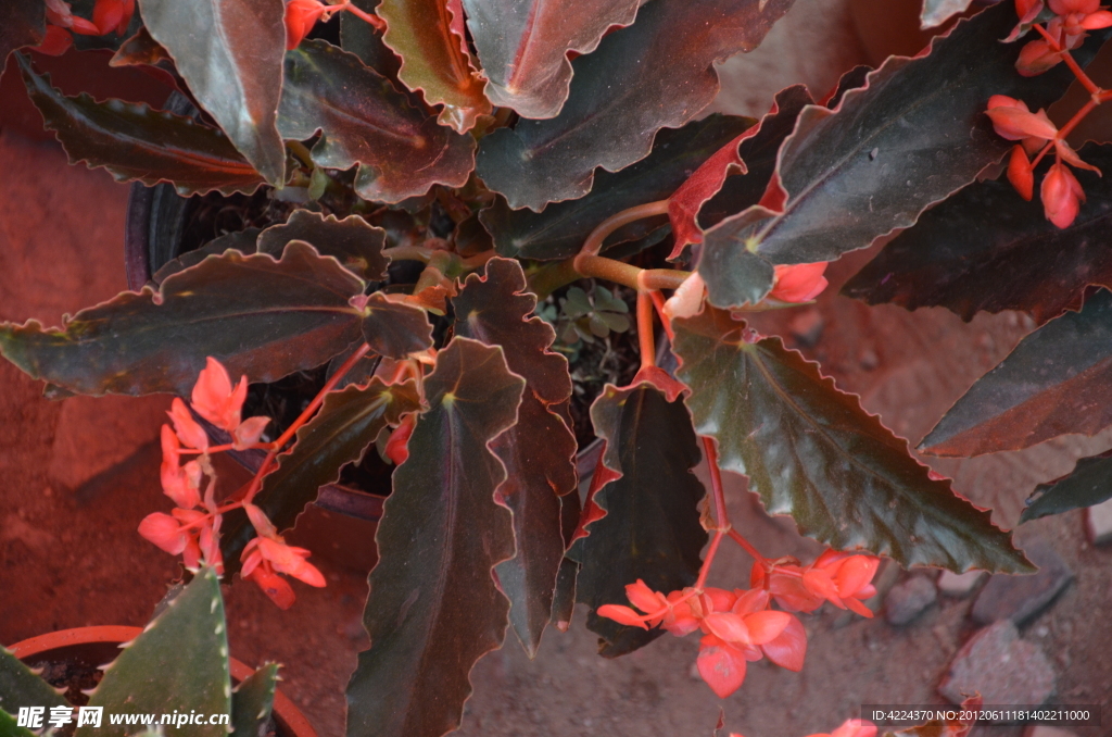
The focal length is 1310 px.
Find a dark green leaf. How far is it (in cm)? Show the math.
Pixel: (525, 439)
Edge pixels: (505, 259), (535, 652)
Apparent size = √((535 − 505)² + (652 − 259)²) = 394 px
True size ≈ 12.9 cm
Depth = focal length × true size ÷ apparent size = 1310 × 12.9 ÷ 394 = 42.9 cm
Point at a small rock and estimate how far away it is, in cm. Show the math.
Pixel: (1000, 670)
Edge pixels: (950, 666), (1053, 672)
Apparent size = √((1053 − 950)² + (672 − 666)²) = 103 px
True size ≈ 5.3 cm
Depth = focal length × true size ÷ apparent size = 1310 × 5.3 ÷ 103 = 67.4 cm
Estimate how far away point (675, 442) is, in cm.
45.9
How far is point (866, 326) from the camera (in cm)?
69.1
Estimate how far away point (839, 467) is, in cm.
42.0
